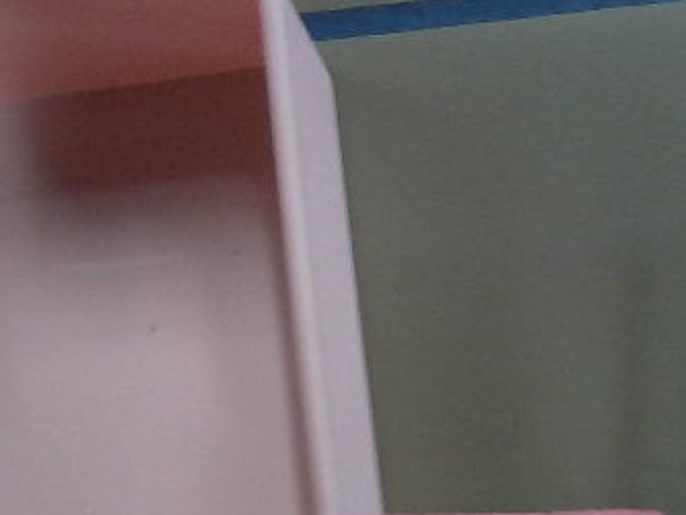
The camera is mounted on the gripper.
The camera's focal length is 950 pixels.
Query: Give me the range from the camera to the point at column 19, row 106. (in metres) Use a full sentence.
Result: The point at column 19, row 106 lies at roughly 0.349 metres from the camera.
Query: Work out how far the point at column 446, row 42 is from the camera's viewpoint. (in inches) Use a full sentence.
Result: The depth of the point at column 446, row 42 is 12.6 inches.
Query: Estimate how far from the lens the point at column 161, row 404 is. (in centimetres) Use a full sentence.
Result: The estimated depth of the point at column 161, row 404 from the camera is 33.6 centimetres.
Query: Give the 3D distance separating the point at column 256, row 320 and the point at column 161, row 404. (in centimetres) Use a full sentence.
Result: Measured point to point, the point at column 256, row 320 and the point at column 161, row 404 are 4.5 centimetres apart.
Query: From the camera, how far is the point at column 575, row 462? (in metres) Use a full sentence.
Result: The point at column 575, row 462 has a depth from the camera of 0.309 metres.
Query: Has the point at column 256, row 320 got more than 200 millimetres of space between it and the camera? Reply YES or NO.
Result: YES
